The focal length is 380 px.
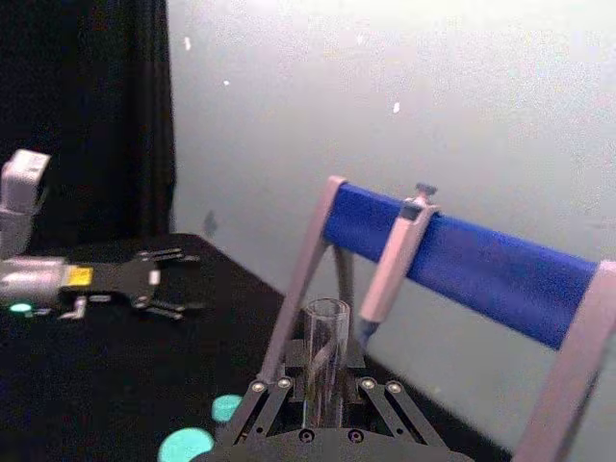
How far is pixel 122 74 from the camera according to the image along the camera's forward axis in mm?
929

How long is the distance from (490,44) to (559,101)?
0.313ft

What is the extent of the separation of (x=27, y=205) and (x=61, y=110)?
69.6cm

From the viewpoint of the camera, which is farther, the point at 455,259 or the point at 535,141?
the point at 535,141

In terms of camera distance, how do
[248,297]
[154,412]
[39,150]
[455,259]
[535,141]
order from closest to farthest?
1. [455,259]
2. [535,141]
3. [154,412]
4. [248,297]
5. [39,150]

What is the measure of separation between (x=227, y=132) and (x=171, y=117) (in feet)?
0.859

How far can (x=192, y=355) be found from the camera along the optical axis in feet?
1.736

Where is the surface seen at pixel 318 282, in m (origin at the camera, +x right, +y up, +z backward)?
(0.021, -0.089, -0.657)

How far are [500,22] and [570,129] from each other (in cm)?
13.3

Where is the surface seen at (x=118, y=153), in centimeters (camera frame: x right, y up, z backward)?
(-48.7, 20.3, -98.2)

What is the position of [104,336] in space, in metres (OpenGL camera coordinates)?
(-0.291, -0.152, -0.544)

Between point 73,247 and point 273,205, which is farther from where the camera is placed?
point 73,247

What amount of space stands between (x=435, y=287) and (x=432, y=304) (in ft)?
0.529

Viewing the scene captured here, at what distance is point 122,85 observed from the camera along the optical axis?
3.071 feet

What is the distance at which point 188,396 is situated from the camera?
0.459 meters

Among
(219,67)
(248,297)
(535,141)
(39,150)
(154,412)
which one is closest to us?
(535,141)

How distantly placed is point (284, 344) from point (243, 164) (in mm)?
427

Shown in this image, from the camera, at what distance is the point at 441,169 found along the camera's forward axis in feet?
1.503

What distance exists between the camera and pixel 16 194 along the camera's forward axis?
0.312m

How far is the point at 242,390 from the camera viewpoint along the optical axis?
482 mm

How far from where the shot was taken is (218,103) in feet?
2.683

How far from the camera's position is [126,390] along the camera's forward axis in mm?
455

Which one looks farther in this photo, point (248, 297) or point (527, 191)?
point (248, 297)
